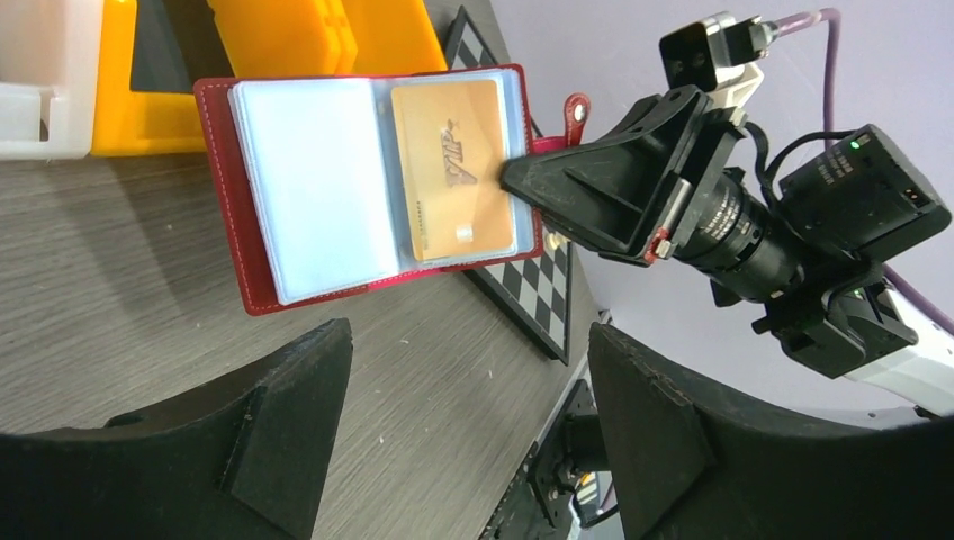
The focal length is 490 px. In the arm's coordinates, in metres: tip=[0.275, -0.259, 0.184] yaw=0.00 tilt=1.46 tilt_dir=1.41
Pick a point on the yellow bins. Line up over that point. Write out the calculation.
Yellow bins: at (281, 34)
Where the gripper would land: (185, 407)
Offset right in the image ≈ -0.032 m (measured parallel to the ground, though from here the point appears right of the landing spot)
Offset up in the image ≈ 0.200 m
Image right, in the arm's axes = (cos(yaw), sin(yaw)) = (cos(0.00), sin(0.00)) = (1.000, 0.000)
Image up, in the arm's axes = (-sin(yaw), cos(yaw)) = (0.000, 1.000)
Move = offset right * image right + offset up * image up = -0.032 * (1.000, 0.000) + 0.200 * (0.000, 1.000) = (-0.032, 0.200) m
Target = tip + move = (0.275, -0.259) + (-0.032, 0.200) = (0.243, -0.059) m
Length of the move = sqrt((-0.032)^2 + 0.200^2) = 0.203 m
Lined up to begin with (within 0.02 m)? 0.203 >= 0.02, so no
